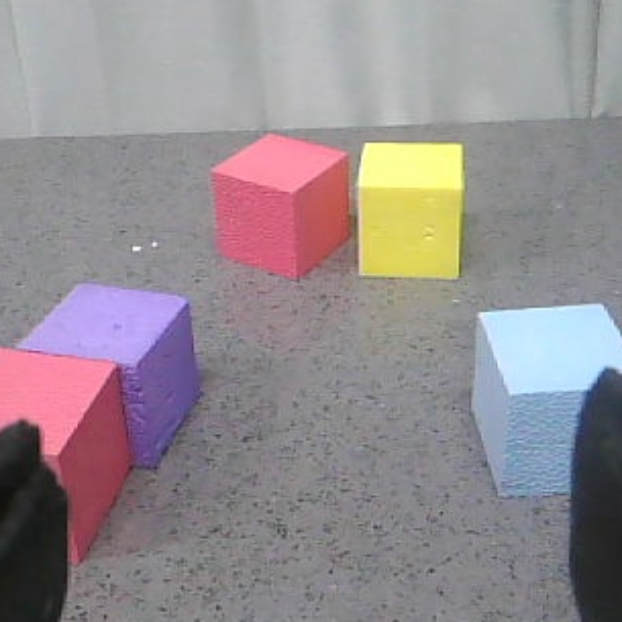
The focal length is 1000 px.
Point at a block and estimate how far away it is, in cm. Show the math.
Position in the image: (539, 357)
Endpoints: (553, 306), (566, 492)
Size in the image = √((566 - 553)² + (492 - 306)²) = 186 px
True size ≈ 8.3 cm
Depth = focal length × true size / size in the image = 1000 × 8.3 / 186 = 44.6 cm
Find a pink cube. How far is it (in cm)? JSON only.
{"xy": [278, 190], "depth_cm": 57.5}
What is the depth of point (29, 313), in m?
0.58
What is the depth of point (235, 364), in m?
0.53
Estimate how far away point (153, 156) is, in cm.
76.1
